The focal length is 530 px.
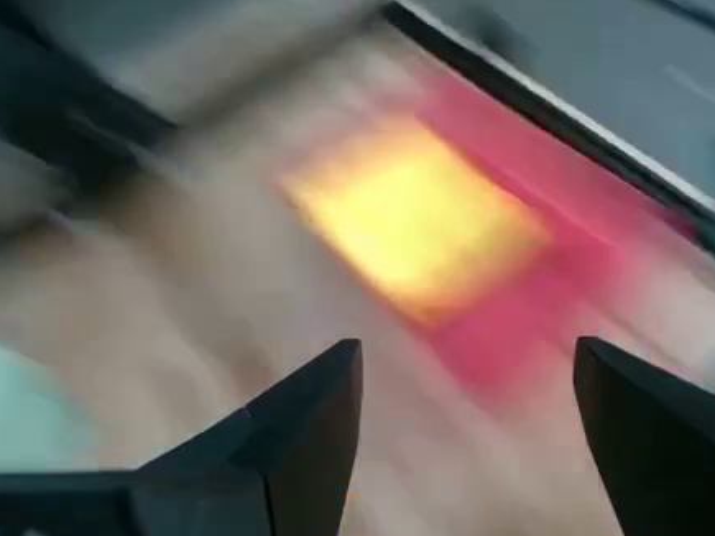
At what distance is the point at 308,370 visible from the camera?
91mm

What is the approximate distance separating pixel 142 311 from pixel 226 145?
0.197 m

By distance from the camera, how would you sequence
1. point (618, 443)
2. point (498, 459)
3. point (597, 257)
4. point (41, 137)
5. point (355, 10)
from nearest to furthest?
point (618, 443) → point (498, 459) → point (597, 257) → point (41, 137) → point (355, 10)

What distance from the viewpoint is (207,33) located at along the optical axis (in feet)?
2.260

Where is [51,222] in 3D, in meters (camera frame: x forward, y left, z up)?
(0.585, 0.308, 0.046)

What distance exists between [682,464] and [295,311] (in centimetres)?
40.0

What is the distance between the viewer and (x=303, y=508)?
72 millimetres

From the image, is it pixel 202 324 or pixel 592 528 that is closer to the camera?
pixel 592 528

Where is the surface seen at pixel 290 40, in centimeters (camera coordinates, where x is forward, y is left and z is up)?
(63.9, 7.6, 26.7)

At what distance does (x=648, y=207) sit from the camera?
40.7 cm

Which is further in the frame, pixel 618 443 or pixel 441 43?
pixel 441 43

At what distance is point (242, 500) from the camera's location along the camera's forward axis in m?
0.054

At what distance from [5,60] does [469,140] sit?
1.306 ft

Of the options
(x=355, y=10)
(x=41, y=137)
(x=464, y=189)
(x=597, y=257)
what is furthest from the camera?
(x=355, y=10)

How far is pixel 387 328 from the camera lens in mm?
421

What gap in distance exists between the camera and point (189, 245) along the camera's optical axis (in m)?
0.522

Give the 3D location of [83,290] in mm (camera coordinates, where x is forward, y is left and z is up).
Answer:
(528, 251, -21)

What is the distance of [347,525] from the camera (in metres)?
0.353

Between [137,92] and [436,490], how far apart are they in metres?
0.561

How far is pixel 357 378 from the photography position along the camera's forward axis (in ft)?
0.326

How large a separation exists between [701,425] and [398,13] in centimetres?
64.6

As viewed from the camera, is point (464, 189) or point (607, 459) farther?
point (464, 189)

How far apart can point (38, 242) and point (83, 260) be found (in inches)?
2.55
